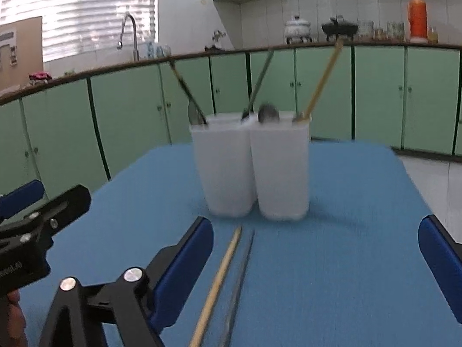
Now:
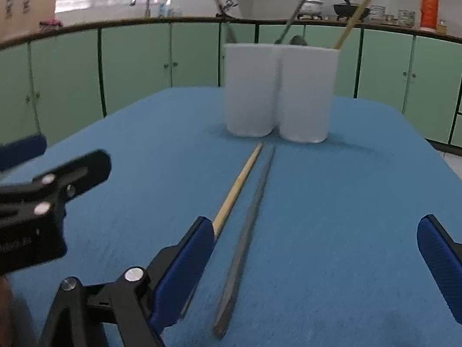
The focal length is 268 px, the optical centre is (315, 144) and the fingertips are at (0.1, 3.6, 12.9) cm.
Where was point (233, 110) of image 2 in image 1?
[210, 190]
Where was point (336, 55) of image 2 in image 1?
[305, 131]
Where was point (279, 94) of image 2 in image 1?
[254, 173]
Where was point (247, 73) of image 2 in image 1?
[218, 155]
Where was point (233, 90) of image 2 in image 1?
[207, 171]
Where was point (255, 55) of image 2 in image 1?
[223, 138]
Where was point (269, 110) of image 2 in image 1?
[247, 187]
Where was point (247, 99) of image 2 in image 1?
[221, 183]
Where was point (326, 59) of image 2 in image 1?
[294, 137]
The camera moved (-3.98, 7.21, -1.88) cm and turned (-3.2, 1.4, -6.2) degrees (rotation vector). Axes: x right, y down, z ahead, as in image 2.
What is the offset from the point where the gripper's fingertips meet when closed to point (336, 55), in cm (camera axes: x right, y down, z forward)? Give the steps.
In image 1: (305, 131)
Lens distortion: small
Corrected for the turn = (305, 131) rotated by (3.2, -1.4, 6.2) degrees = (301, 115)
Parallax in y = 115 - 55 = 60 px
Pixels from centre = 115 - 144 = -29 px
Depth = (focal length · move down - pixels from centre · move ahead) / parallax = (268 · 7.21 - (-29) · (-1.88)) / 60 = (1932.28 - 54.52) / 60 = 1877.76 / 60 = 31.3 cm
Right of the camera ≈ 2.5 cm
Down from the camera ≈ -10.8 cm
From the fingertips = (right, down, depth) - fingertips = (2.5, -10.8, 31.3) - (0.1, 3.6, 12.9) = (2.4, -14.4, 18.4) cm
Between the fingers? no
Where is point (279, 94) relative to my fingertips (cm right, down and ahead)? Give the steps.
In image 1: (254, 173)
Lens distortion: small
Corrected for the turn = (254, 173) rotated by (3.2, -1.4, 6.2) degrees = (245, 151)
Parallax in y = 151 - 94 = 57 px
Pixels from centre = 151 - 144 = 7 px
Depth = (focal length · move down - pixels from centre · move ahead) / parallax = (268 · 7.21 - 7 · (-1.88)) / 57 = (1932.28 - (-13.16)) / 57 = 1945.44 / 57 = 34.1 cm
Right of the camera ≈ -4.7 cm
Down from the camera ≈ -6.5 cm
From the fingertips = (right, down, depth) - fingertips = (-4.7, -6.5, 34.1) - (0.1, 3.6, 12.9) = (-4.8, -10.1, 21.2) cm
Between the fingers? no
